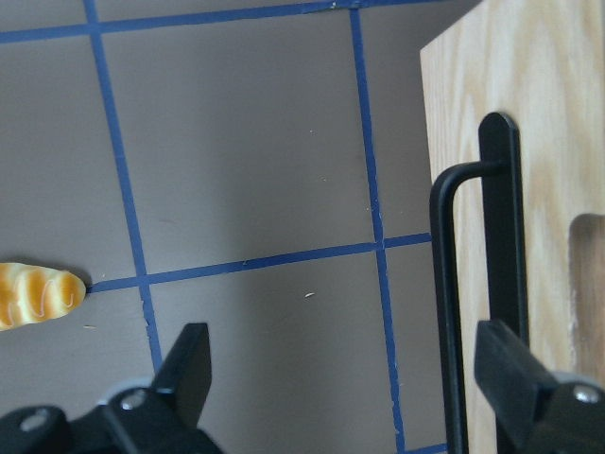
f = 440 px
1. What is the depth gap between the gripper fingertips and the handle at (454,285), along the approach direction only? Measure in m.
0.038 m
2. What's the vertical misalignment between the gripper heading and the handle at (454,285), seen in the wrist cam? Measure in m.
0.005 m up
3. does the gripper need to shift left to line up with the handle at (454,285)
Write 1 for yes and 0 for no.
0
